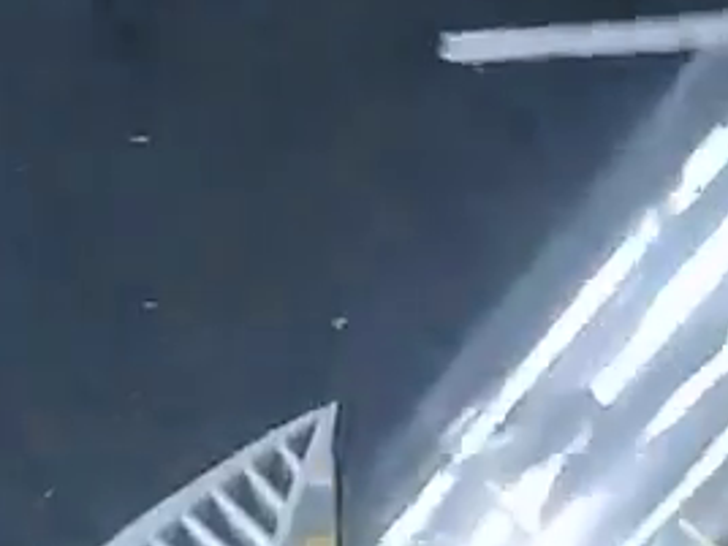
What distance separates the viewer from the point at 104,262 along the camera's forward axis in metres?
0.19

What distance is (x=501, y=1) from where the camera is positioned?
0.17 metres

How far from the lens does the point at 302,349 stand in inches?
7.23

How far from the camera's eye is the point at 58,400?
0.20m

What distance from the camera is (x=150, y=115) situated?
182 millimetres

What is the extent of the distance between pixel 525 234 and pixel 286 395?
0.04 metres

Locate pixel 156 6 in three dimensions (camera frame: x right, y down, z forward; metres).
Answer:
(-0.029, -0.038, 0.178)

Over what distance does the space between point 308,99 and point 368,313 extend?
0.03m

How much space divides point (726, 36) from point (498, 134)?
1.30 inches

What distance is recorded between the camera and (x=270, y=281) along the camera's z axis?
0.18 meters

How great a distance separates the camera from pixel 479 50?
0.17 m

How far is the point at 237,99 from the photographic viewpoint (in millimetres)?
178

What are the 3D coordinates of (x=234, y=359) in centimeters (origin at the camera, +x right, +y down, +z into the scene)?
(-1.9, 1.3, 18.7)

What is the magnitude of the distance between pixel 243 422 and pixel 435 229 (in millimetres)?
43

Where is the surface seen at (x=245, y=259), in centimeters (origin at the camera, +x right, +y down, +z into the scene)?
(-1.7, -0.2, 18.3)

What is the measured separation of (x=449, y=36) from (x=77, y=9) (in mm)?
55

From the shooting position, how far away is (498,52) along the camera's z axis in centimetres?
16.6

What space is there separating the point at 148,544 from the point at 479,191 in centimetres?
8.1
